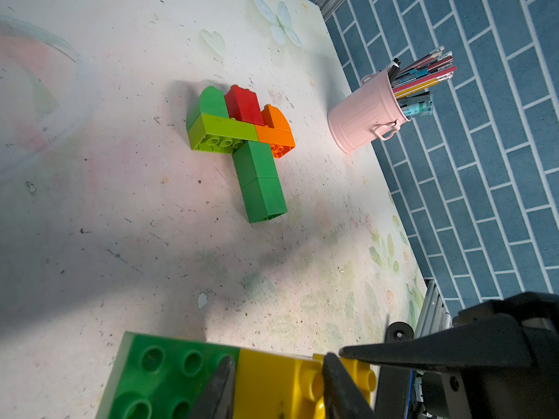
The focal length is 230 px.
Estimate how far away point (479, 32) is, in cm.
46.7
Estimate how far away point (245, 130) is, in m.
0.25
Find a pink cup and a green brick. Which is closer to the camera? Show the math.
Pink cup: at (368, 115), depth ≈ 40.6 cm
Green brick: at (210, 105), depth ≈ 22.5 cm
Comparison: 22.5 < 40.6
Closer: green brick
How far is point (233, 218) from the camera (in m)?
0.25
